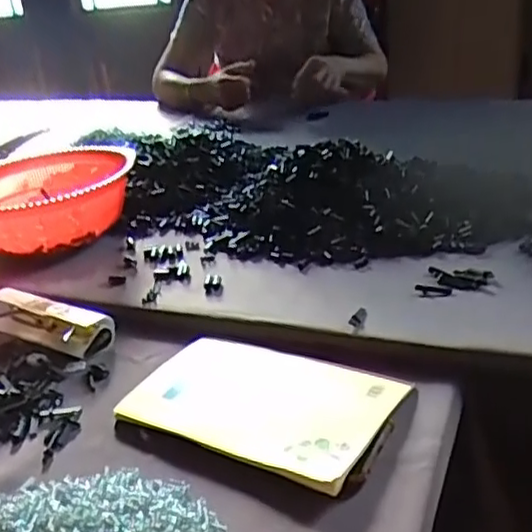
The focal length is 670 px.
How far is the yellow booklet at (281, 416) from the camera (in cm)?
54.7
